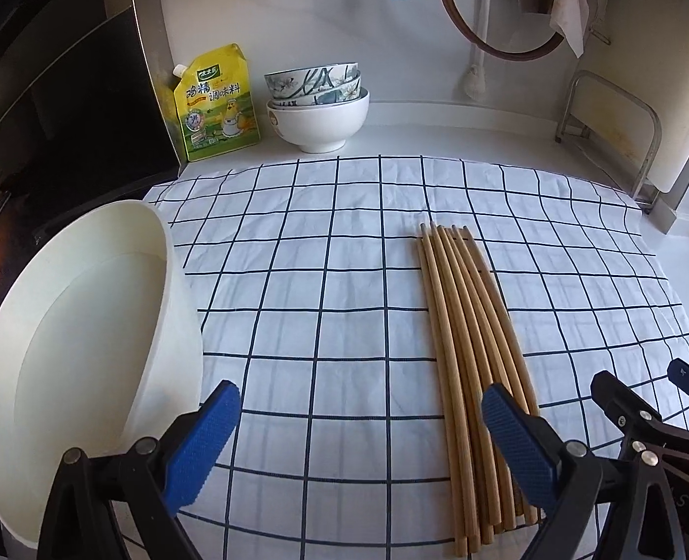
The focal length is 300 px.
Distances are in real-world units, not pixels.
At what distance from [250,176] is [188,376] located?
10.06 inches

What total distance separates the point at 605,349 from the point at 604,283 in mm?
78

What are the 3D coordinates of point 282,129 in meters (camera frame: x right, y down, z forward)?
(-0.078, -0.187, 0.337)

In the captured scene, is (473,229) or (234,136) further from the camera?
(234,136)

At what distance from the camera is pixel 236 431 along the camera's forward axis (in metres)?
0.164

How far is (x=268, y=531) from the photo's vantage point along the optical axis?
12.2cm

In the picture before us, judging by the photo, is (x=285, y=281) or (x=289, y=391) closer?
(x=289, y=391)

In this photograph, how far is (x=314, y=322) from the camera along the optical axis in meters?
0.211

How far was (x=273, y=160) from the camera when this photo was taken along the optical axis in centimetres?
38.4

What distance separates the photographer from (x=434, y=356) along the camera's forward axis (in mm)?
187

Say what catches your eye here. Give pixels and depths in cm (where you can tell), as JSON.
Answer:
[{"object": "basin", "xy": [86, 343]}, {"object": "chopsticks", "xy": [471, 363], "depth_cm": 17.2}, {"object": "yellow pouch", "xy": [217, 104], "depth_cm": 37.9}, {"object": "cloth", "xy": [343, 284], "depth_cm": 23.2}]

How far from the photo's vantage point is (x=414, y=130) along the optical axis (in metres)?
0.423

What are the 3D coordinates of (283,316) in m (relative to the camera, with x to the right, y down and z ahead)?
(-0.045, 0.026, 0.217)

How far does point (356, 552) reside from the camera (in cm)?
11.2

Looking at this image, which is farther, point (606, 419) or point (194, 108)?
point (194, 108)

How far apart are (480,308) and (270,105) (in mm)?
342

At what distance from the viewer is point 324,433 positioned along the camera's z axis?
6.34 inches

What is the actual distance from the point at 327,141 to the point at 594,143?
1.675ft
